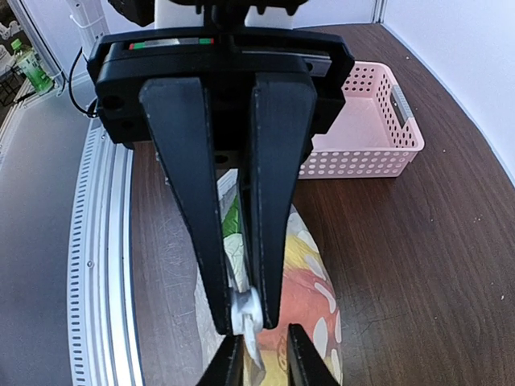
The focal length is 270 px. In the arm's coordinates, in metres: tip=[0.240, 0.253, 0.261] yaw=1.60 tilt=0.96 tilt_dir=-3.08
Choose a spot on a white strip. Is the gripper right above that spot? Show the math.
White strip: at (245, 310)
Where the gripper would land: (265, 337)
Error right in the image ≈ -0.005 m
Error up in the image ≈ 0.008 m
Image right, in the arm's axes = (cos(yaw), sin(yaw)) = (cos(1.60), sin(1.60)) = (-0.029, 1.000)
Image up, in the arm's axes = (-sin(yaw), cos(yaw)) = (-1.000, -0.029)
Move = error right × image right + error up × image up = -0.005 × (-0.029, 1.000) + 0.008 × (-1.000, -0.029) = (-0.008, -0.005) m
Target = tip + move = (0.240, 0.253) + (-0.008, -0.005) = (0.232, 0.248) m
Length of the move = √((-0.008)² + (-0.005)²) = 0.009 m
Lined up (within 0.02 m)? 0.009 < 0.02, so yes
